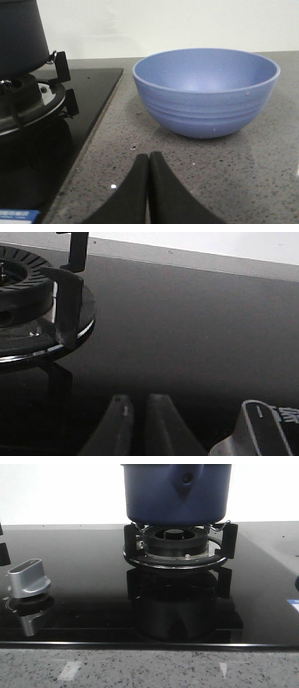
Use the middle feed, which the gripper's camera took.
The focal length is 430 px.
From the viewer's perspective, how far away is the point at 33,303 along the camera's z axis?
30.4cm

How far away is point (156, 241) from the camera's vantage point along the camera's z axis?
588 mm

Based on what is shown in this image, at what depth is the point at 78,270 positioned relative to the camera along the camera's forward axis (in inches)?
16.00

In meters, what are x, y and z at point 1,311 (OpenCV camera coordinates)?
(-0.098, -0.022, 0.283)

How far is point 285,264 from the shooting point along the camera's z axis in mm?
612

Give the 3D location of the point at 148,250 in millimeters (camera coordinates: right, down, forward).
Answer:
(-2, -126, 567)

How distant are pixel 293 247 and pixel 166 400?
55.8 centimetres

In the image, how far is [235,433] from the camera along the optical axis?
0.680 feet

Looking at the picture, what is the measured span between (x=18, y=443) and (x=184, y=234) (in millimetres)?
437

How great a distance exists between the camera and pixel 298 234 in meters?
0.600

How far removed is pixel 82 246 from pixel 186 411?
202 millimetres

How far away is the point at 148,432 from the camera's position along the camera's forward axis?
0.103 m

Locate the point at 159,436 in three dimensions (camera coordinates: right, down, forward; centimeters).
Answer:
(0.2, 1.9, 9.2)

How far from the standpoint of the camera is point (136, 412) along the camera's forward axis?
253 millimetres

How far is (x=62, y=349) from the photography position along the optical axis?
292 millimetres
